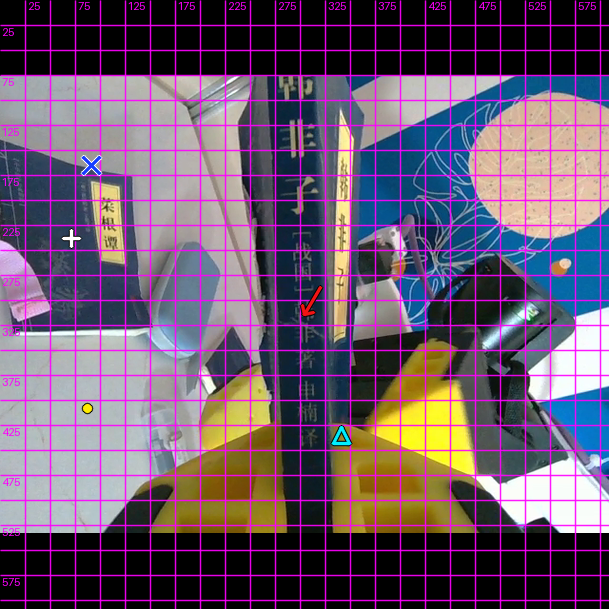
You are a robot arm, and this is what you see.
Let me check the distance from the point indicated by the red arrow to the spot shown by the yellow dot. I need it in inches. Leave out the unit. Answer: 14.0
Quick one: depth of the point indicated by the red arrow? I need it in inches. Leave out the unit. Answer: 2.3
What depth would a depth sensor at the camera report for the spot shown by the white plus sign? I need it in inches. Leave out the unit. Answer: 14.6
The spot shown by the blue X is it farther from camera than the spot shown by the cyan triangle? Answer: yes
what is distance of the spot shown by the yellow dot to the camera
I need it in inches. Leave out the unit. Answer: 13.3
